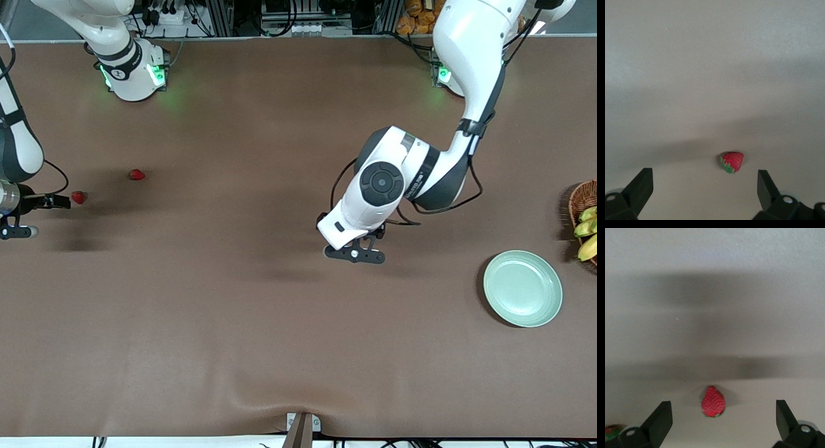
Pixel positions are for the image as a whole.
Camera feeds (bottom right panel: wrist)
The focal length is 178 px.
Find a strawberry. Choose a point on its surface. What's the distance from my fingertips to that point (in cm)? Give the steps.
Where the fingertips would meet: pixel (724, 403), depth ≈ 16.4 cm
Strawberry: pixel (713, 401), depth ≈ 22.0 cm
Ahead = object depth − fingertip depth = 22.0 − 16.4 = 5.6 cm
Right of the fingertips ≈ -1.7 cm
Down from the fingertips ≈ 1.8 cm
Distance = √(ahead² + right² + down²) = √(5.6² + (-1.7)² + 1.8²) = 6.1 cm
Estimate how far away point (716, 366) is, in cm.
22.0
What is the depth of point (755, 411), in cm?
25.0
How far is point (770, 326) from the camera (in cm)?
19.6
